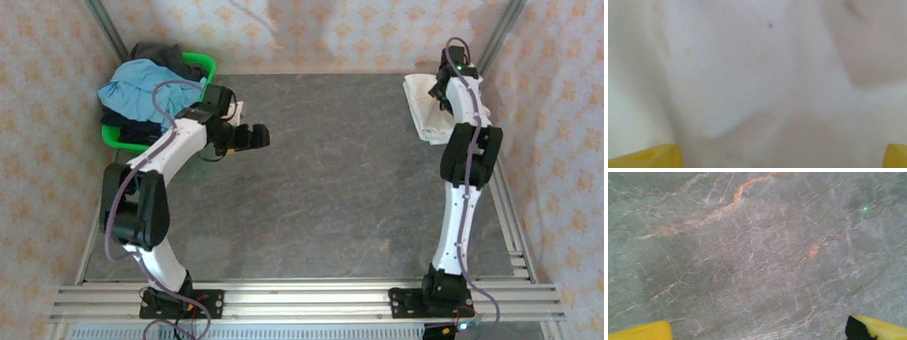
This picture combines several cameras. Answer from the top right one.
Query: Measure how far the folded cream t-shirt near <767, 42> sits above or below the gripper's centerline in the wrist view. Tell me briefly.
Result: About 2.8 cm up.
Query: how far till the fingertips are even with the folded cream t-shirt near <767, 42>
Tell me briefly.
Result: Around 5.0 cm forward.
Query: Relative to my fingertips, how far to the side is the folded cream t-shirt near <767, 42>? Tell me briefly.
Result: About 0.8 cm to the left, I think.
